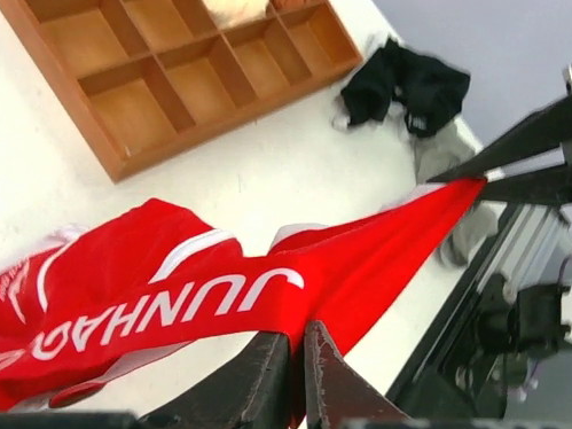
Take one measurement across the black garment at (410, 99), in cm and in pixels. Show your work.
True size: about 14.0 cm
Edges: (354, 75), (453, 118)
Size in pixels = sqrt((453 - 354)^2 + (118 - 75)^2) = 108 px
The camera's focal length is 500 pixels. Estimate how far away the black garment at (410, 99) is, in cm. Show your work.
Distance from the camera = focal length * true size / size in pixels = 500 * 14.0 / 108 = 64.8 cm
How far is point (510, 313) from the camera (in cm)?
63.0
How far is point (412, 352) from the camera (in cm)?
63.3
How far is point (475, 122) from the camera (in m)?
0.821
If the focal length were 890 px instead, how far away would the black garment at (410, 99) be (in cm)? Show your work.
Distance from the camera = focal length * true size / size in pixels = 890 * 14.0 / 108 = 115.4 cm
